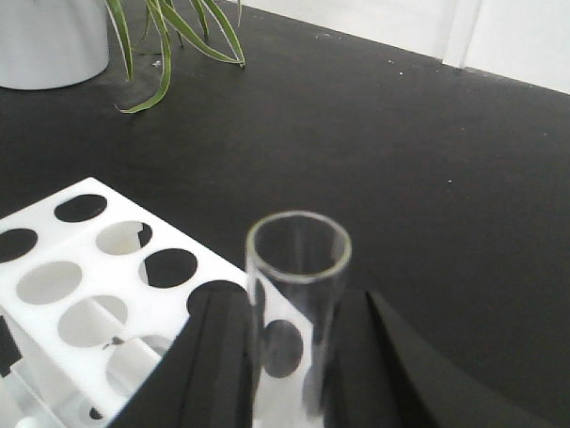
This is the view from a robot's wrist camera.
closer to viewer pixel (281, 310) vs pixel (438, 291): Pixel (281, 310)
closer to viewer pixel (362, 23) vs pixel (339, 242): Pixel (339, 242)
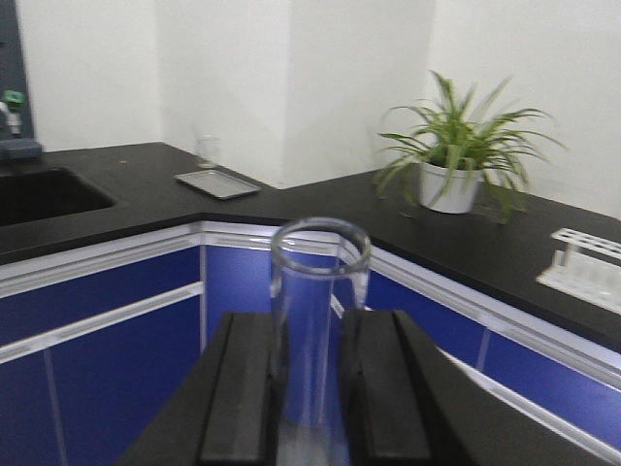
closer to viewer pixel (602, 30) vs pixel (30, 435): Pixel (30, 435)
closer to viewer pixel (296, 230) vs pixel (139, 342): Pixel (296, 230)
